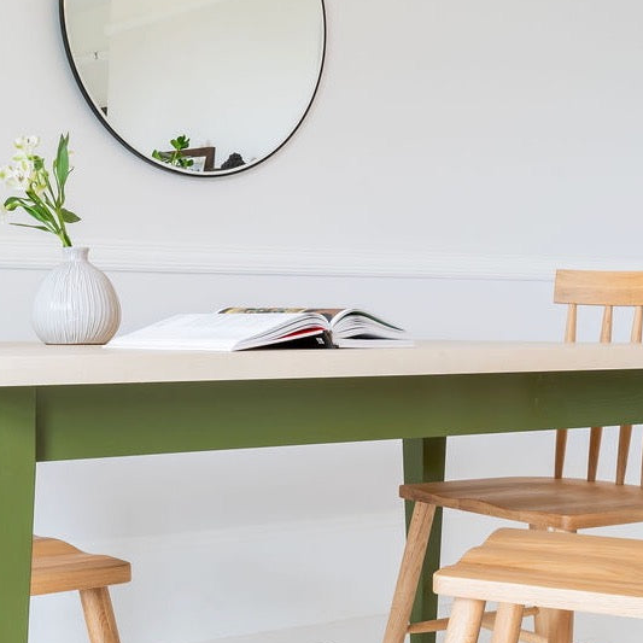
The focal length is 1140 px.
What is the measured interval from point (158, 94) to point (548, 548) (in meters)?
1.64

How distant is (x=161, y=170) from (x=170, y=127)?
0.33ft

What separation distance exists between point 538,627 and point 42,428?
4.14 feet

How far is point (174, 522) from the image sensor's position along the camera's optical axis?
2.63m

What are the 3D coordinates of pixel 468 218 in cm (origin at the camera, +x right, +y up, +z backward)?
(39, 27, -306)

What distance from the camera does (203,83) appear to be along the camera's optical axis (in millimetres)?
2642

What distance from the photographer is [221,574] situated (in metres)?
2.66

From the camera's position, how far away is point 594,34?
331 centimetres

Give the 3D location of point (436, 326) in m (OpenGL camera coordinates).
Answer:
(0.30, -0.01, -3.00)

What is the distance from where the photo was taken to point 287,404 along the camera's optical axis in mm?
1311

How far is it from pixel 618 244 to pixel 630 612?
242 centimetres

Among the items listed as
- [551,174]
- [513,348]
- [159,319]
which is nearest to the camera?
[513,348]

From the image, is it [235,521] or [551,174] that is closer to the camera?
[235,521]

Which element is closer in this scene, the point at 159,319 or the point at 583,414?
the point at 583,414

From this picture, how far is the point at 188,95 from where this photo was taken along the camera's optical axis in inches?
103

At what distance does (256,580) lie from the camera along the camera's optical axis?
8.87 ft

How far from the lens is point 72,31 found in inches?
97.9

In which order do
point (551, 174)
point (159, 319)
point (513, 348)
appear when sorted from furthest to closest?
point (551, 174)
point (159, 319)
point (513, 348)

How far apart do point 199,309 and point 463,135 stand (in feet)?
2.98

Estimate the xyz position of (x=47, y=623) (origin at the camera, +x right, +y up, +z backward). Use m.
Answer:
(-0.59, -0.65, -2.46)

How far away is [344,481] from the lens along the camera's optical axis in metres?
2.86

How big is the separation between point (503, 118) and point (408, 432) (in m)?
1.92

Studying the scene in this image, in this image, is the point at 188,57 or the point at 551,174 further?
the point at 551,174
